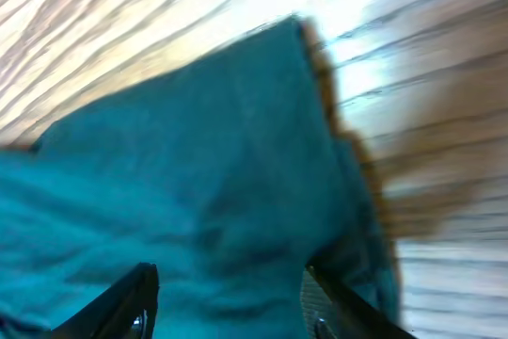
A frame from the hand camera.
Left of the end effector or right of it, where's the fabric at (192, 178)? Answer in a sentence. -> From the hand's current position, the fabric at (192, 178) is to the left.
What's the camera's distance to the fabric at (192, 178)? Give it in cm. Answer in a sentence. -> The fabric at (192, 178) lies at roughly 12.1 cm from the camera.
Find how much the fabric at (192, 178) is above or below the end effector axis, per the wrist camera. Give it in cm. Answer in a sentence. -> In the tool frame, the up-or-down offset from the tool line to the fabric at (192, 178) is 1.7 cm up.
